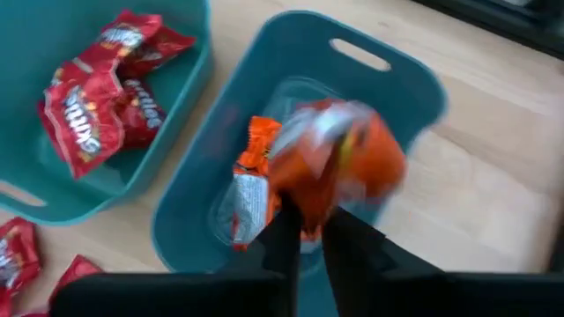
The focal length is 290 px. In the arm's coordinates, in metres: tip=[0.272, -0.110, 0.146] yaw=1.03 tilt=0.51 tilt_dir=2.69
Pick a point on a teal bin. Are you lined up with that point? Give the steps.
Teal bin: pixel (51, 29)
Where the gripper would land: (310, 208)
Error right in the image ≈ -0.212 m
Error up in the image ≈ 0.146 m
Image right, in the arm's axes = (cos(yaw), sin(yaw)) = (cos(1.03), sin(1.03)) = (0.515, 0.857)
Image up, in the arm's axes = (-sin(yaw), cos(yaw)) = (-0.857, 0.515)
Move = error right × image right + error up × image up = -0.212 × (0.515, 0.857) + 0.146 × (-0.857, 0.515) = (-0.234, -0.106) m
Goal = tip + move = (0.272, -0.110) + (-0.234, -0.106) = (0.038, -0.216) m
Distance to move = √((-0.234)² + (-0.106)²) = 0.257 m
Lined up (within 0.02 m)? 0.257 ≥ 0.02, so no
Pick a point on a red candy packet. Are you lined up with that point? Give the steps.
Red candy packet: pixel (79, 100)
Where the gripper would land: (310, 208)
Error right in the image ≈ -0.168 m
Error up in the image ≈ 0.075 m
Image right, in the arm's axes = (cos(yaw), sin(yaw)) = (cos(1.03), sin(1.03)) = (0.515, 0.857)
Image up, in the arm's axes = (-sin(yaw), cos(yaw)) = (-0.857, 0.515)
Move = error right × image right + error up × image up = -0.168 × (0.515, 0.857) + 0.075 × (-0.857, 0.515) = (-0.151, -0.105) m
Goal = tip + move = (0.272, -0.110) + (-0.151, -0.105) = (0.121, -0.215) m
Distance to move = √((-0.151)² + (-0.105)²) = 0.184 m
Lined up (within 0.02 m)? 0.184 ≥ 0.02, so no
